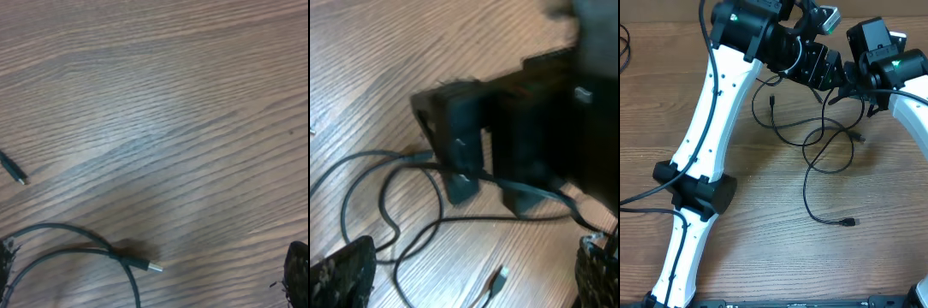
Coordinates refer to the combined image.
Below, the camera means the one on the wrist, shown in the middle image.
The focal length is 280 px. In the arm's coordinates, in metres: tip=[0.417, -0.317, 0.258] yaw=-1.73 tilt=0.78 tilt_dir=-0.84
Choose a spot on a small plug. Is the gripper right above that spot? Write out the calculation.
Small plug: at (498, 278)
Spot straight below the gripper: (355, 206)
Gap right in the picture ≈ 0.201 m
Gap up in the picture ≈ -0.108 m
Picture right, in the arm's axes = (cos(yaw), sin(yaw)) = (cos(-1.73), sin(-1.73)) = (-0.159, -0.987)
Picture up, in the arm's axes = (-sin(yaw), cos(yaw)) = (0.987, -0.159)
Move = gap right · picture right + gap up · picture up = 0.201 · (-0.159, -0.987) + (-0.108) · (0.987, -0.159) = (-0.139, -0.181) m
New position = tip + move = (0.417, -0.317) + (-0.139, -0.181) = (0.278, -0.498) m
Length of the move = √((-0.139)² + (-0.181)²) = 0.228 m
Lined up (within 0.02 m)? 0.228 ≥ 0.02, so no
